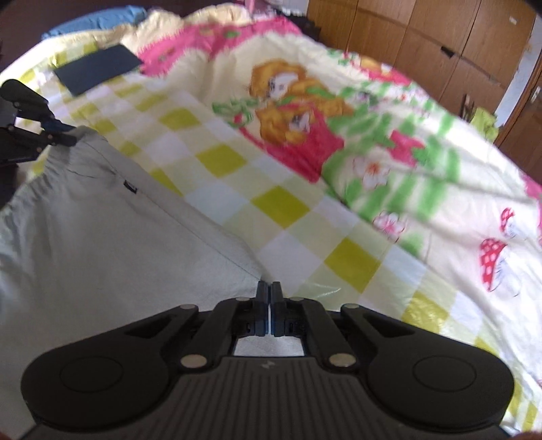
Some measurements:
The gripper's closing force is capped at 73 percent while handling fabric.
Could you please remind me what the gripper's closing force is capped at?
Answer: 73 percent
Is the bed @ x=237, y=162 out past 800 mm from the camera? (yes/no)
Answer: No
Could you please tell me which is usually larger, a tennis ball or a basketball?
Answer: A basketball
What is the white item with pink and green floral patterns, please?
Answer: A blanket or bed cover
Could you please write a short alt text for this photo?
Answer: A black gripper is at work on a piece of grey fabric spread over a checked cloth, with a floral blanket nearby.
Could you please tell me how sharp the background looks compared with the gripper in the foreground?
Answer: The background looks somewhat softer and blurrier than the gripper in the foreground.
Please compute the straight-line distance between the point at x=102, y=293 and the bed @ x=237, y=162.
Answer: ~245 mm
